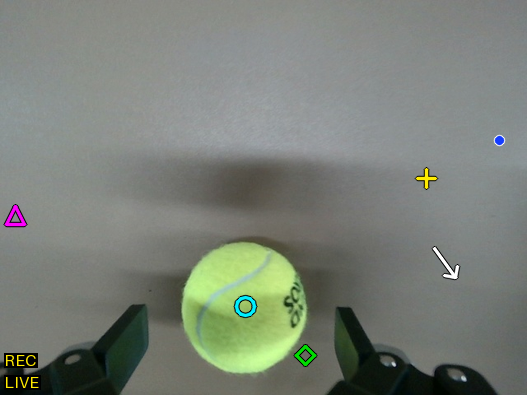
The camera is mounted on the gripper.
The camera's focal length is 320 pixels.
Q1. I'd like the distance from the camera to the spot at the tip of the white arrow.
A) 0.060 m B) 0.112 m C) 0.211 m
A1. C

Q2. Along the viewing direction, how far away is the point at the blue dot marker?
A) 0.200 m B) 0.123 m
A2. A

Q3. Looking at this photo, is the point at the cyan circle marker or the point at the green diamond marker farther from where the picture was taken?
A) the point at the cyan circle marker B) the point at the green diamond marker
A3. B

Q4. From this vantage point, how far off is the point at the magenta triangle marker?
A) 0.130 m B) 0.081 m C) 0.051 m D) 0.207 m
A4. D

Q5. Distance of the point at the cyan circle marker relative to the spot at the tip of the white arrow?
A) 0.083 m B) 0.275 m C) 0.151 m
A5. C

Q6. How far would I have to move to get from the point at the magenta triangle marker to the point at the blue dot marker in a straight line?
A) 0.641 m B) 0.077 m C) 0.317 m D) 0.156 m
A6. C

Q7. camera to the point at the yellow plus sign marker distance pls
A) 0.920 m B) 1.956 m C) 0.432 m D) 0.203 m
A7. D

